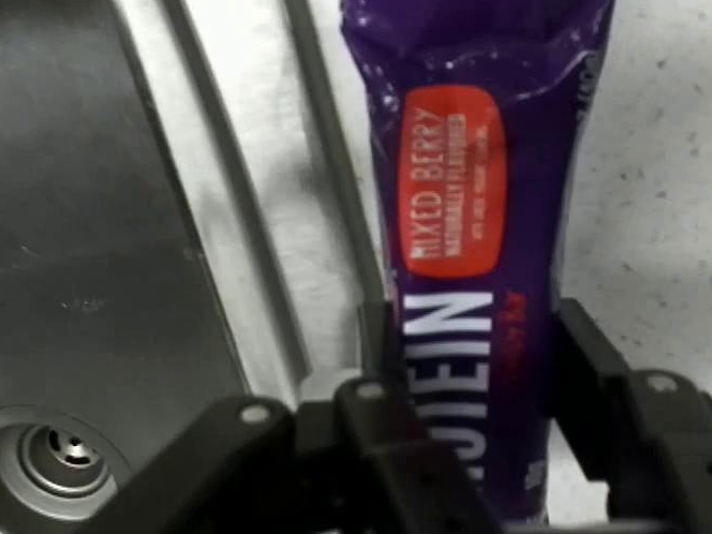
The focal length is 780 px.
### Set the gripper width for the red label at pixel (451, 161): how wide is it? [cm] Return JSON.
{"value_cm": 1.9}

### Looking at this picture, how long is the red label at pixel (451, 161)? [cm] Return JSON.
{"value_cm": 3.5}

### Depth reading at the red label at pixel (451, 161)? [cm] Return JSON.
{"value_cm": 13.5}

### How far back from the lens is the drain at pixel (32, 466)? [cm] Return JSON.
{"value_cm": 47.8}

